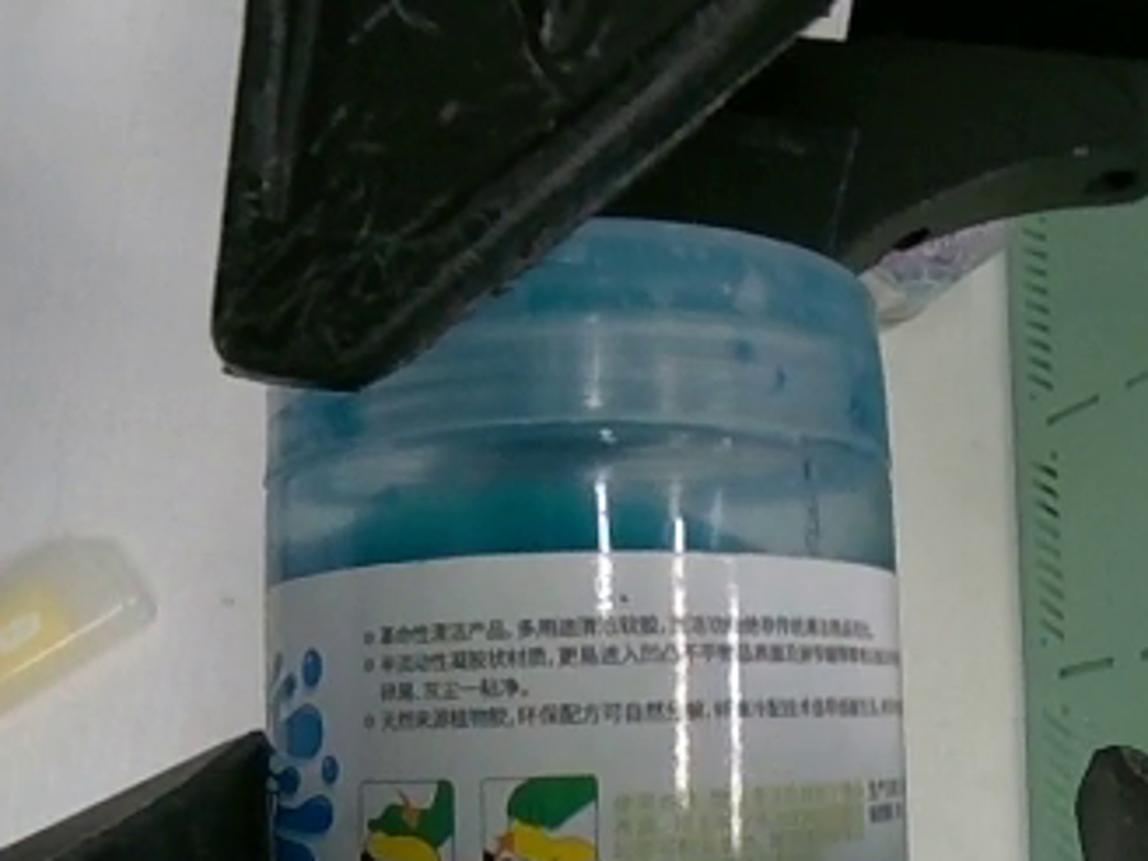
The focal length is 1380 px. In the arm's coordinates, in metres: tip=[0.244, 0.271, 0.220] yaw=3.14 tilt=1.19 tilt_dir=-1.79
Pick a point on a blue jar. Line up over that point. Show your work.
Blue jar: pixel (586, 649)
Spot straight below the gripper: (681, 778)
Error right in the image ≈ -0.023 m
Error up in the image ≈ 0.006 m
Image right, in the arm's axes = (cos(yaw), sin(yaw)) = (cos(3.14), sin(3.14)) = (-1.000, 0.002)
Image up, in the arm's axes = (-sin(yaw), cos(yaw)) = (-0.002, -1.000)
Move = error right · image right + error up · image up = -0.023 · (-1.000, 0.002) + 0.006 · (-0.002, -1.000) = (0.023, -0.006) m
Target = tip + move = (0.244, 0.271) + (0.023, -0.006) = (0.267, 0.265) m
Length of the move = √(0.023² + (-0.006)²) = 0.024 m
Lined up before moving (within 0.02 m)? 0.024 ≥ 0.02, so no
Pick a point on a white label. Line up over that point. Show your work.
White label: pixel (572, 764)
Spot straight below the gripper: (681, 778)
Error right in the image ≈ -0.023 m
Error up in the image ≈ -0.004 m
Image right, in the arm's axes = (cos(yaw), sin(yaw)) = (cos(3.14), sin(3.14)) = (-1.000, 0.002)
Image up, in the arm's axes = (-sin(yaw), cos(yaw)) = (-0.002, -1.000)
Move = error right · image right + error up · image up = -0.023 · (-1.000, 0.002) + (-0.004) · (-0.002, -1.000) = (0.023, 0.004) m
Target = tip + move = (0.244, 0.271) + (0.023, 0.004) = (0.267, 0.275) m
Length of the move = √(0.023² + 0.004²) = 0.023 m
Lined up before moving (within 0.02 m)? 0.023 ≥ 0.02, so no
